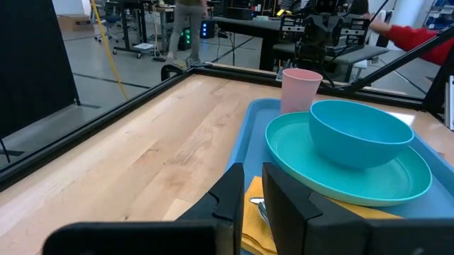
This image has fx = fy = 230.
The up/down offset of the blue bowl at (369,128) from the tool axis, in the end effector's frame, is 7.9 centimetres down.
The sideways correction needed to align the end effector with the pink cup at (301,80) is 13.2 centimetres to the right.
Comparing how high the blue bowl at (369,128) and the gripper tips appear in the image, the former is higher.
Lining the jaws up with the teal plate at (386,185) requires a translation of 23.0 centimetres to the right and 14.2 centimetres down.
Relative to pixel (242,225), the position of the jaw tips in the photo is higher.
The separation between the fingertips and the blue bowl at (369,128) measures 37.8 centimetres.
